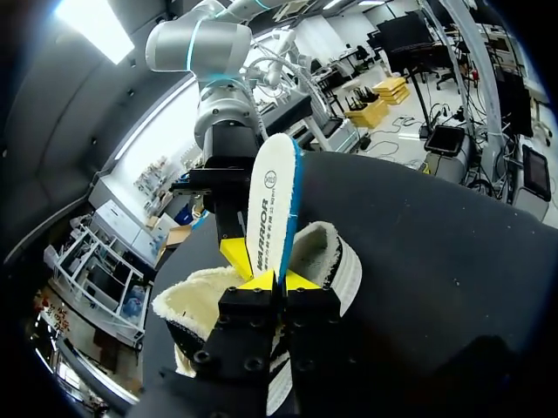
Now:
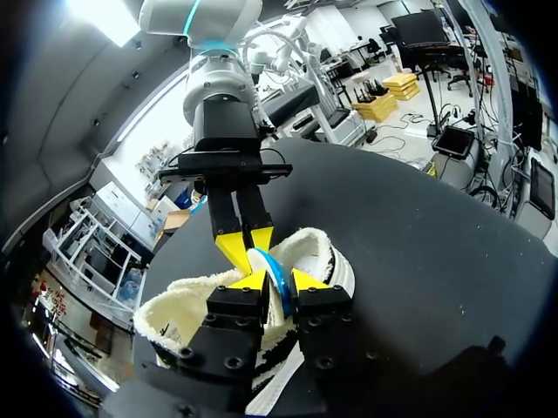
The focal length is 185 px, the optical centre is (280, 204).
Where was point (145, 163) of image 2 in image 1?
[143, 181]
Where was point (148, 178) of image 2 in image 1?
[147, 195]
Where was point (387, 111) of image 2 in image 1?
[379, 117]
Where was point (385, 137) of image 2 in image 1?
[379, 142]
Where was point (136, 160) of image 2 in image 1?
[134, 178]
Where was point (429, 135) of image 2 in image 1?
[421, 136]
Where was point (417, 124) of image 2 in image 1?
[409, 126]
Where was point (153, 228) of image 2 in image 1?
[154, 245]
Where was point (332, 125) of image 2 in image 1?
[326, 135]
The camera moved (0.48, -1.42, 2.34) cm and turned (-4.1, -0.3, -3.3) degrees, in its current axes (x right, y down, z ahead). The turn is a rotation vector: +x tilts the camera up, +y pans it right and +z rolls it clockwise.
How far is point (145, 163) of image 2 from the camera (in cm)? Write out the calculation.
In image 1: (143, 181)
Lens distortion: too large to triangulate
Depth by eye: about 371.0 cm
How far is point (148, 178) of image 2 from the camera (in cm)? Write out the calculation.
In image 1: (147, 195)
Lens distortion: too large to triangulate
Depth by eye: about 387.8 cm
